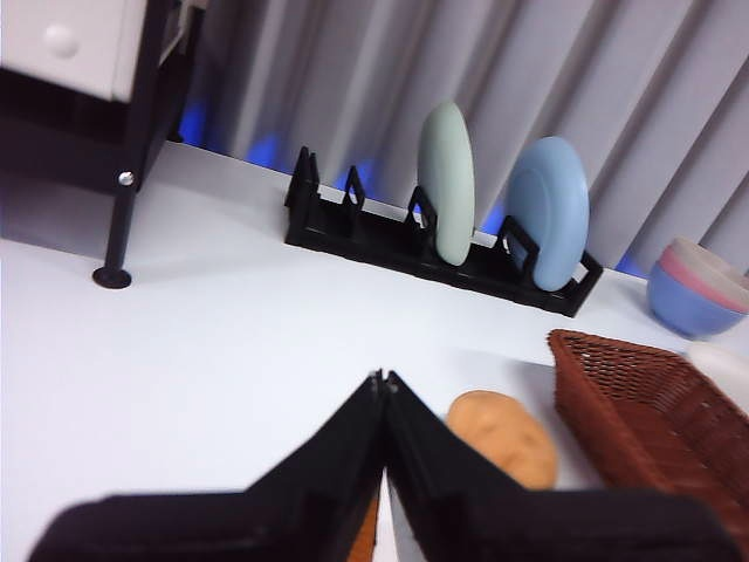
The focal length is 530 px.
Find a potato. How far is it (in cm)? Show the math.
Location: (504, 434)
Edge pixels: (459, 397), (557, 471)
Size in the image = sqrt((557 - 459)^2 + (471 - 397)^2) = 123 px
Real size ≈ 8.2 cm
Depth = focal length * real size / size in the image = 530 * 8.2 / 123 = 35.3 cm
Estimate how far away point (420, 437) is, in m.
0.09
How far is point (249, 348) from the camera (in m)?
0.43
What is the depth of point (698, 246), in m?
0.84
